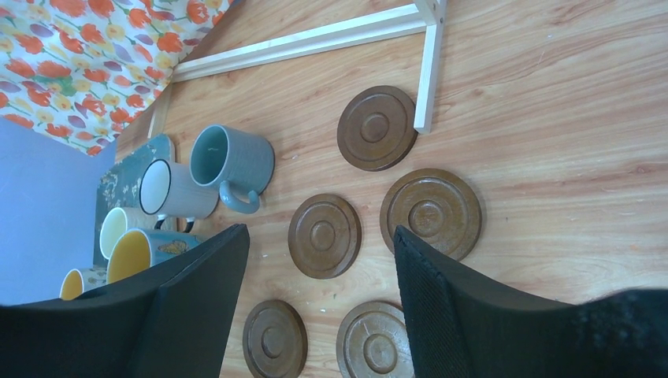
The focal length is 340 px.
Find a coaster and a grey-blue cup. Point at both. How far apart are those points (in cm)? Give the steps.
Coaster: pixel (376, 134), depth ≈ 42.3 cm
Grey-blue cup: pixel (232, 153), depth ≈ 46.2 cm
Difference in the image plane ≈ 19.3 cm
Depth difference = 46.2 - 42.3 = 3.9 cm
Total distance = sqrt(difference in the image plane^2 + depth difference^2) = sqrt(19.3^2 + 3.9^2) = 19.7 cm
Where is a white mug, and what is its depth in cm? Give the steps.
Position in the image: (172, 197)
Edge pixels: (143, 174), (197, 218)
Size in the image = sqrt((197 - 143)^2 + (218 - 174)^2) = 70 px
Actual size ≈ 11.3 cm
Distance = focal length * actual size / size in the image = 340 * 11.3 / 70 = 54.9 cm
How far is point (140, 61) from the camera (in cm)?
61.0
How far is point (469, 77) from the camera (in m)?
0.377
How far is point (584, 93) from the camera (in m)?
0.313
